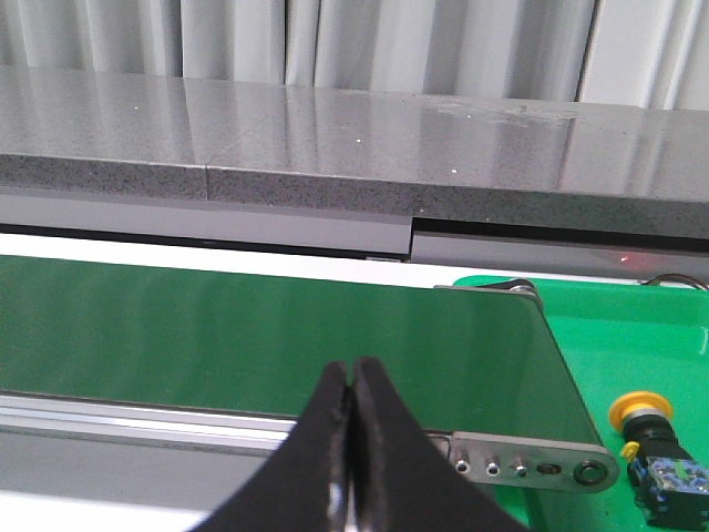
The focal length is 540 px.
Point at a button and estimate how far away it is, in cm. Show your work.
Position in the image: (657, 443)
Edge pixels: (627, 473), (689, 454)
Apparent size = √((689 - 627)² + (473 - 454)²) = 65 px
Real size ≈ 3.6 cm
Distance from the camera = focal length × real size / apparent size = 540 × 3.6 / 65 = 29.9 cm
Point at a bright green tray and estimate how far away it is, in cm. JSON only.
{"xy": [620, 321], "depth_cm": 50.6}
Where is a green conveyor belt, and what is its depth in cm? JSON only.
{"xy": [267, 334], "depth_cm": 34.2}
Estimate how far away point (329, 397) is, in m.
0.094
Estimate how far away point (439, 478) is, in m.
0.069
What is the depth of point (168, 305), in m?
0.367
